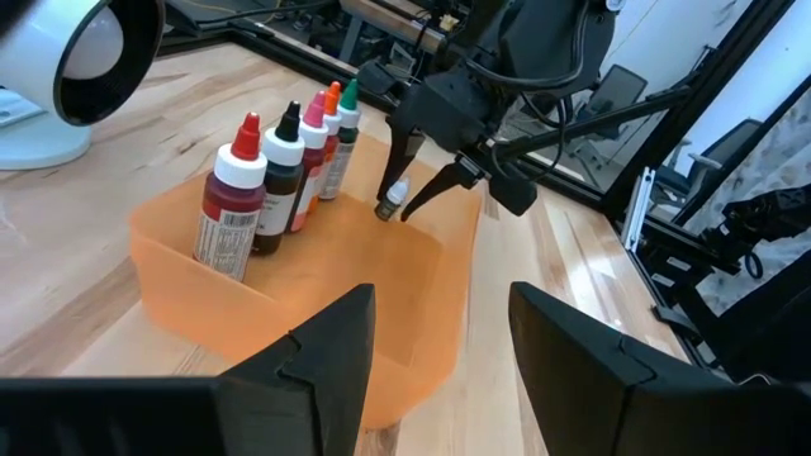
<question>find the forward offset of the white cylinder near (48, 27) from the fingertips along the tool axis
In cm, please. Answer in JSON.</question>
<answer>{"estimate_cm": 15.9}</answer>
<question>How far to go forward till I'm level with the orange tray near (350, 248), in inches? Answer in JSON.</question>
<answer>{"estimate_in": 9.9}</answer>
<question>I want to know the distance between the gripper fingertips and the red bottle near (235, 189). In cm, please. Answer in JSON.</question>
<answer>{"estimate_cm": 17.2}</answer>
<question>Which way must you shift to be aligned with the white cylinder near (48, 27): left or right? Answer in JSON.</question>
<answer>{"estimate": "left"}</answer>
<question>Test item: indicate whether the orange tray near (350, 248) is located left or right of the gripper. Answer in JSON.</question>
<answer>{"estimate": "left"}</answer>
